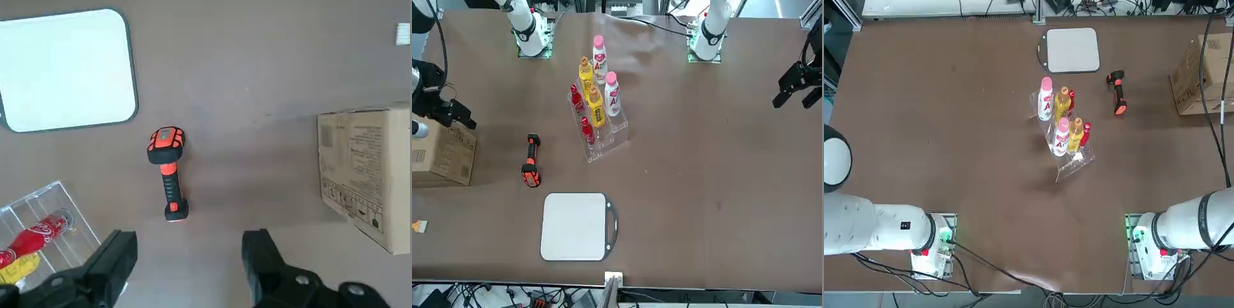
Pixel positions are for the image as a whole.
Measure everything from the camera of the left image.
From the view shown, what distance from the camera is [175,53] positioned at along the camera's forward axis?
1.754 ft

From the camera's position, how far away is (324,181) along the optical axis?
53.7 cm

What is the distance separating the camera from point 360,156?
388mm

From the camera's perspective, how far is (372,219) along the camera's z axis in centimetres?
37.4

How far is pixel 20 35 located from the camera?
0.536 m

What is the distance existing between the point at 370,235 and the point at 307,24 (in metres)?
0.425

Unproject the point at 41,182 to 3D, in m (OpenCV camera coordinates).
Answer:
(-0.396, 0.062, 0.587)

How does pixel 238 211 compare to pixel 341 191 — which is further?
pixel 238 211

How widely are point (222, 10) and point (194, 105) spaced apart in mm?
204

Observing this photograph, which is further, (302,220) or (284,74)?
(302,220)

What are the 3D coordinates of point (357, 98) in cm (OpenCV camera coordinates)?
(33.0, -12.7, 53.7)

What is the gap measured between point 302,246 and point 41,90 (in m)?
0.704

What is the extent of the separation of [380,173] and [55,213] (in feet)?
2.126

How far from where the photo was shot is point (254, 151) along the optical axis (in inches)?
22.09

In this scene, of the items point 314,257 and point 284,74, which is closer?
point 284,74

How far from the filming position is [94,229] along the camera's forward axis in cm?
60.1

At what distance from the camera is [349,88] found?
21.06 inches
